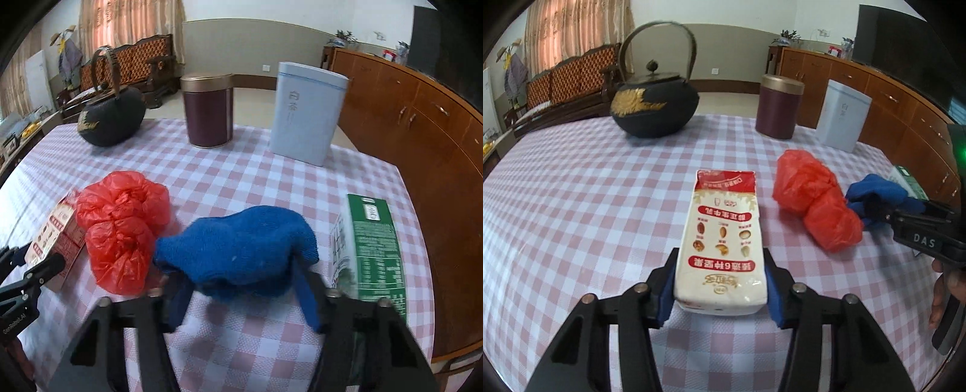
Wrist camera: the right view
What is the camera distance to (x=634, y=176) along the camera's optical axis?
20.1 cm

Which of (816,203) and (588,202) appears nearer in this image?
(816,203)

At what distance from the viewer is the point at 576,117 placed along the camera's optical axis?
125.3cm

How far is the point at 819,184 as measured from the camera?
0.414ft

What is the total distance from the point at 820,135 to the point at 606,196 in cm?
35.9

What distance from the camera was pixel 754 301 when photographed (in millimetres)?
83

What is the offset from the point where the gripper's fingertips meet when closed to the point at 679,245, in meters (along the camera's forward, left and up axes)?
(0.015, 0.032, 0.002)

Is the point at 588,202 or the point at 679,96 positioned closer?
the point at 588,202

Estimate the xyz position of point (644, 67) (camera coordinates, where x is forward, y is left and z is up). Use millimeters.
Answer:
(1658, 912, 1693)

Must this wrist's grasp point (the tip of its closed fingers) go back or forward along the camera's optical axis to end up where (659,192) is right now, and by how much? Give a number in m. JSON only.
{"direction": "forward", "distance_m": 0.055}

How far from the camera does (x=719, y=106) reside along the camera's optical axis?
5.493ft

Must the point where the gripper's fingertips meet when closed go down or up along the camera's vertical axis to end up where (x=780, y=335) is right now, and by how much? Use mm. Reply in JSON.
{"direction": "down", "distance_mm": 54}

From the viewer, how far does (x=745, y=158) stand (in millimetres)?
236

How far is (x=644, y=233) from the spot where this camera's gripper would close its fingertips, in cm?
6.8

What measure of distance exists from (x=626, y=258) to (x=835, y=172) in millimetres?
286

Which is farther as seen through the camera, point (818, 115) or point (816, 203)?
point (818, 115)

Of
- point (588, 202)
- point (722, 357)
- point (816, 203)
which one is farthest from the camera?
point (588, 202)

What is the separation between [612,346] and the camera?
8.3 cm

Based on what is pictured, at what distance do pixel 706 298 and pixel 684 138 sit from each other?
240 mm

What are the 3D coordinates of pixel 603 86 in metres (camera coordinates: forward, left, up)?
(1.225, 1.104, 1.138)

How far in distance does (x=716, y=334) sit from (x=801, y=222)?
126 mm

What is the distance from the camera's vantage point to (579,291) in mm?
105

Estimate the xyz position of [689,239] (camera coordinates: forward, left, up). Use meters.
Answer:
(0.107, 0.018, -0.020)

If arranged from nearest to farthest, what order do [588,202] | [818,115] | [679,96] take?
[588,202], [679,96], [818,115]

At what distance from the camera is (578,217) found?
0.155 meters

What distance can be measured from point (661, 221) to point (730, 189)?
0.227 ft

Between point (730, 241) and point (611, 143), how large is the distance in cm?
26.4
